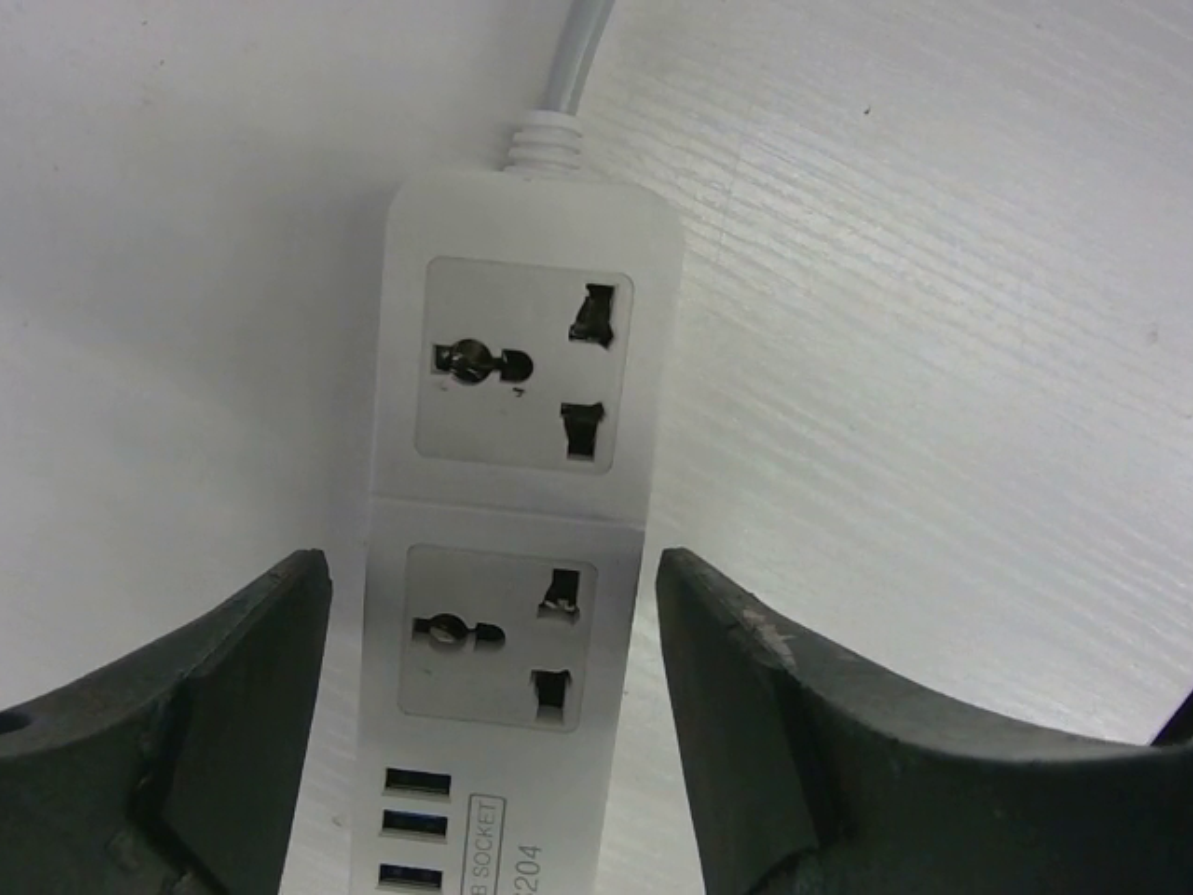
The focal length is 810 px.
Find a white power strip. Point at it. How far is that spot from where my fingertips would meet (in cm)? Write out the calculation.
Where the fingertips would meet: at (488, 551), depth: about 14.9 cm
White power strip: at (534, 260), depth: about 12.8 cm
Ahead = object depth - fingertip depth = 12.8 - 14.9 = -2.1 cm
Right of the fingertips: about 0.7 cm
Down from the fingertips: about -4.9 cm
Distance = sqrt(ahead^2 + right^2 + down^2) = sqrt((-2.1)^2 + 0.7^2 + (-4.9)^2) = 5.4 cm
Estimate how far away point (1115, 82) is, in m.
0.144
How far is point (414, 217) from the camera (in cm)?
12.8
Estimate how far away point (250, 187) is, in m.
0.157
